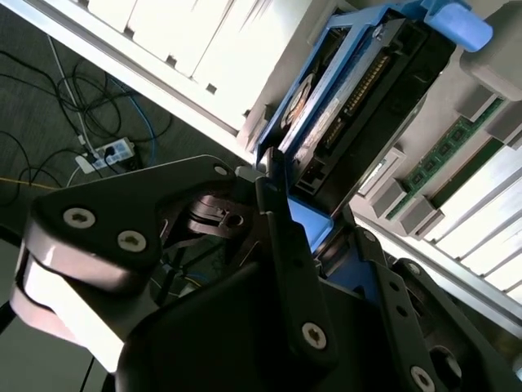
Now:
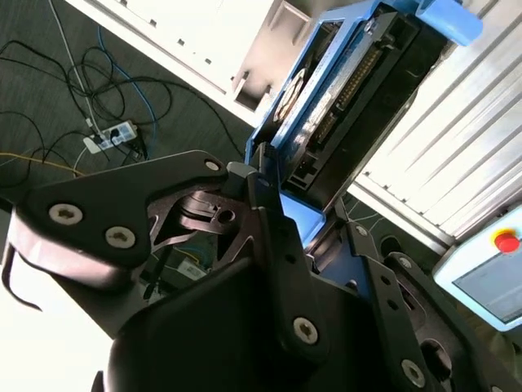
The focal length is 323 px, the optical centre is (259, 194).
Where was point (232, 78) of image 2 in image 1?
[245, 113]
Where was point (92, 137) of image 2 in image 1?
[85, 156]
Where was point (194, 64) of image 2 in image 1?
[191, 94]
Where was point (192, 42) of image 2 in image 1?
[187, 63]
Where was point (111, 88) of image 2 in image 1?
[105, 102]
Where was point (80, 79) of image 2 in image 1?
[71, 92]
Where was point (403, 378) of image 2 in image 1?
on the gripper
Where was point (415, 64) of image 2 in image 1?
moved
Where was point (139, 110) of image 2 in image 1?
[136, 126]
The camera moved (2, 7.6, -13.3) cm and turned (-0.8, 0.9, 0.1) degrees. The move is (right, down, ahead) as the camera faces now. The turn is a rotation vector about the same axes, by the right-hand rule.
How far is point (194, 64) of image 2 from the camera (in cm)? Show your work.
In image 1: (191, 94)
Lens distortion: small
Corrected for the turn = (191, 94) rotated by (0.8, -0.9, -0.1) degrees = (185, 89)
Parallax in y = 89 − 64 = 25 px
Pixels from centre = 89 − 194 = -105 px
Depth = (focal length × move down − pixels from centre × move ahead) / parallax = (323 × 7.6 − (-105) × (-13.3)) / 25 = (2454.8 − 1396.5) / 25 = 1058.3 / 25 = 42.3 cm
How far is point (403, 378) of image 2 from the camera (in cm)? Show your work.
In image 1: it moves with the camera, so can't triangulate
Depth by eye ≈ 6.8 cm
